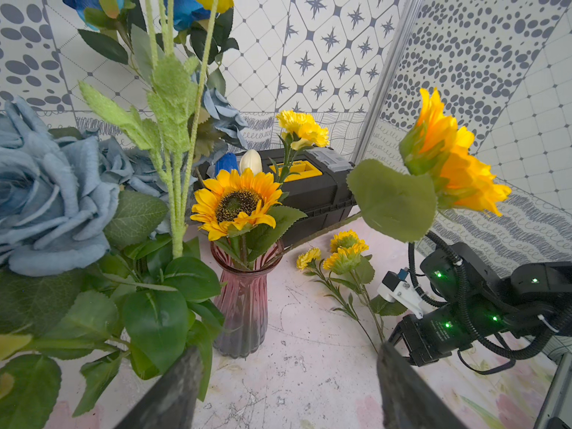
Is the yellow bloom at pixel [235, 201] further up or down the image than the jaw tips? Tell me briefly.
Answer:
The yellow bloom at pixel [235, 201] is further up in the image.
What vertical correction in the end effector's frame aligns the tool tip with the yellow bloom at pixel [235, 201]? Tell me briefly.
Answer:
You'd move 2.2 cm down.
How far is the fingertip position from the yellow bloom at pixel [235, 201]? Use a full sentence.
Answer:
From the fingertips, the distance to the yellow bloom at pixel [235, 201] comes to 20.0 cm.
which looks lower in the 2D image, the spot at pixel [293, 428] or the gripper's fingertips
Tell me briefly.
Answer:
The spot at pixel [293, 428] is lower in the 2D image.
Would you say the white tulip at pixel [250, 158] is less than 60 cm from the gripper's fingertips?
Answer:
yes
